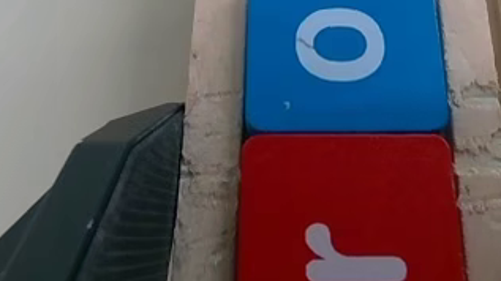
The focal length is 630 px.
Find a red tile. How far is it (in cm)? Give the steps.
Location: (350, 247)
Edge pixels: (237, 247), (462, 247)
Size in the image = 462 − 237 = 225 px
Actual size ≈ 3.0 cm
Depth = focal length × actual size / size in the image = 630 × 3.0 / 225 = 8.4 cm
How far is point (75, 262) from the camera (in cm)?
6.1
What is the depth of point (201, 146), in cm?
9.6
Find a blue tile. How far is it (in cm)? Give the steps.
Location: (342, 37)
Edge pixels: (247, 48), (441, 48)
Size in the image = 441 − 247 = 194 px
Actual size ≈ 3.0 cm
Depth = focal length × actual size / size in the image = 630 × 3.0 / 194 = 9.7 cm
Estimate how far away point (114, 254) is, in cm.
6.7
